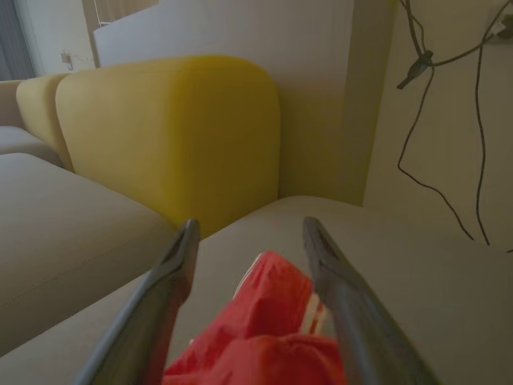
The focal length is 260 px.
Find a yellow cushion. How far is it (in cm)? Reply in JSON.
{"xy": [170, 121], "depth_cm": 55.7}
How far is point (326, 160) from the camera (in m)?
0.666
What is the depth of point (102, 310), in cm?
32.1
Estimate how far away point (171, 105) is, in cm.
54.7
